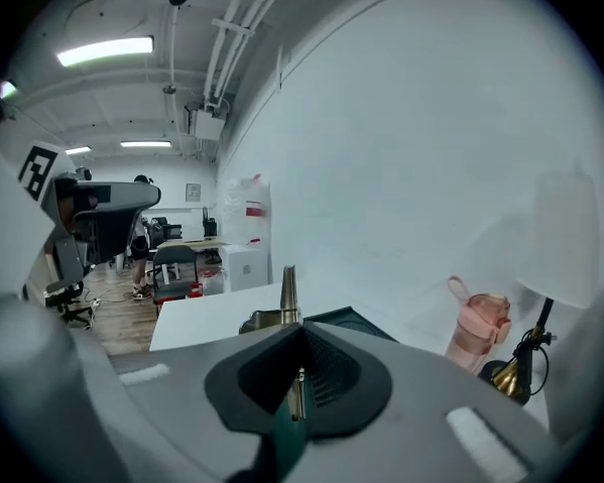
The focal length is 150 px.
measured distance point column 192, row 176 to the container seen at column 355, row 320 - 6.19 metres
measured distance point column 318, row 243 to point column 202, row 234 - 2.14 metres
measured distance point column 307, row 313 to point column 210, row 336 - 0.28 metres
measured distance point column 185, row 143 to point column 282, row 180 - 4.77 metres
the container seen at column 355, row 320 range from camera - 0.30 metres
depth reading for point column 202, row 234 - 2.10 metres
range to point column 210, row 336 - 0.31 metres
